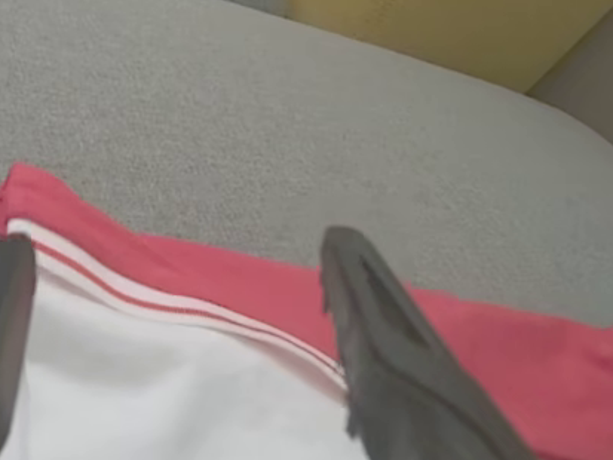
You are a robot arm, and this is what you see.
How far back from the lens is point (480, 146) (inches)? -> Roughly 19.7 in.
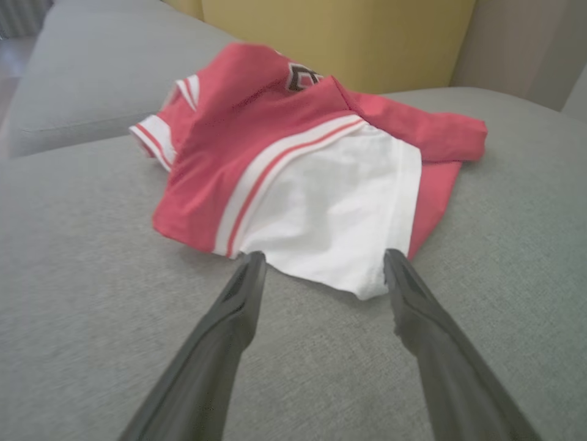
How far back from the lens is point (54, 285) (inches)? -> Roughly 7.0 in.
